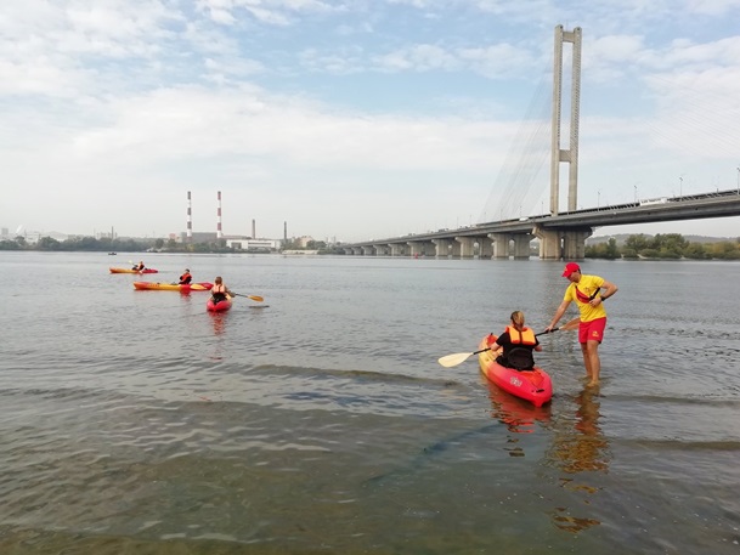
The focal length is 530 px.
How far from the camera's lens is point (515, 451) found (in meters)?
7.79

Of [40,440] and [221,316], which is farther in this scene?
[221,316]

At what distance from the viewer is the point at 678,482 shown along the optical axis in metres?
6.65

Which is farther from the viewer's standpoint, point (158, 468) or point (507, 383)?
point (507, 383)

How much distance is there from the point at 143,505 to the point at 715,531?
20.4 feet

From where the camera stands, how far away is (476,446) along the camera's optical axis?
26.1 ft

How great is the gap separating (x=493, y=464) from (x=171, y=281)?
5200 centimetres

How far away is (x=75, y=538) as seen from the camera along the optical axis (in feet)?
17.4

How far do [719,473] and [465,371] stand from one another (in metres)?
6.67

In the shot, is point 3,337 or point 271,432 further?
point 3,337

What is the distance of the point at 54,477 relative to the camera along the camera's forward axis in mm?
6672

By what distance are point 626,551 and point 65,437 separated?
7739mm

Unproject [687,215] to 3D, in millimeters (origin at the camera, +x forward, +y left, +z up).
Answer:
(68269, -41130, 8010)

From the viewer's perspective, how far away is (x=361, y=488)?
255 inches

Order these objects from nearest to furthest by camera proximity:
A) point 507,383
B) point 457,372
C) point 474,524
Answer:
point 474,524 → point 507,383 → point 457,372

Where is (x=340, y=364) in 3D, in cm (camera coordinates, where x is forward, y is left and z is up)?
(1378, 76, -229)

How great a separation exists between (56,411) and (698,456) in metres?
10.5

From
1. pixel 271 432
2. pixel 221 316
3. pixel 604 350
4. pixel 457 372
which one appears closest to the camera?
pixel 271 432

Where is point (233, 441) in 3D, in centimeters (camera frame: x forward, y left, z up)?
(804, 208, -251)

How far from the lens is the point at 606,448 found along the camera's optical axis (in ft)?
25.8

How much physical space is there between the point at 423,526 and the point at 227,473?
2.75 meters

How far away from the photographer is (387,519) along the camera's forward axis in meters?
5.77

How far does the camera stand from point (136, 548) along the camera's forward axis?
5.20 meters
